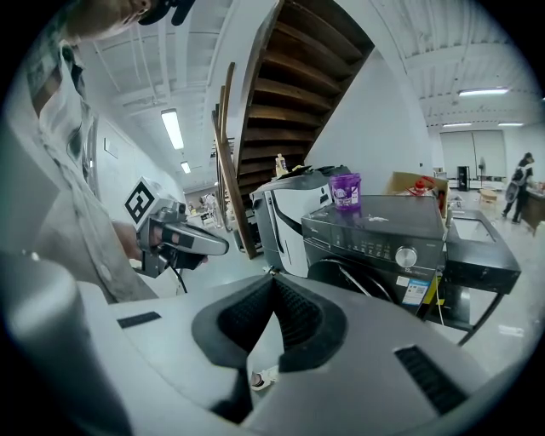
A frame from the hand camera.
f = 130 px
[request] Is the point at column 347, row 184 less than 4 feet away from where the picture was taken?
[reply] yes
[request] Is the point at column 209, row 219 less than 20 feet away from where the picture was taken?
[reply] yes
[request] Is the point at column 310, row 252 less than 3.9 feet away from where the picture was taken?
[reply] yes
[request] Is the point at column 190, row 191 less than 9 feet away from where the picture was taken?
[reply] no
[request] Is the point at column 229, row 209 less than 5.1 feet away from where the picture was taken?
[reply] no
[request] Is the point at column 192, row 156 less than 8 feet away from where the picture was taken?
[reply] no
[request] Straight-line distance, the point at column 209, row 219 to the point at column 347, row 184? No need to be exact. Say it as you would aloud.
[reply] thirteen feet
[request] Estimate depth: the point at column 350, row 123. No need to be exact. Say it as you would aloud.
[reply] five feet
